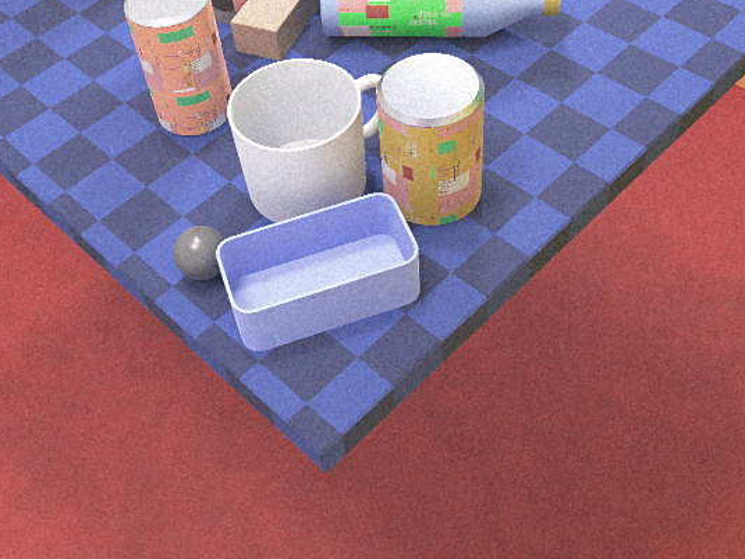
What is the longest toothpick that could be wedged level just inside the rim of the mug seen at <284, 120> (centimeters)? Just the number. 9
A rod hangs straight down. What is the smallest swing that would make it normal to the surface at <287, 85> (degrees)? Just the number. 89
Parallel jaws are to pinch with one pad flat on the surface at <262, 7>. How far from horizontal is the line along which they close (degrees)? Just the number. 90
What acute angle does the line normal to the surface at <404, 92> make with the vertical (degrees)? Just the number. 0
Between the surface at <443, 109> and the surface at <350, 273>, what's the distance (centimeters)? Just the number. 14
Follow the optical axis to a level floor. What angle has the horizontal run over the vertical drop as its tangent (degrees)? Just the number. 37
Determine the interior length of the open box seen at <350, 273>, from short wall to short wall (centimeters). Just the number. 13
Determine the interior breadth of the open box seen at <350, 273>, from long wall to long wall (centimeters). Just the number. 6
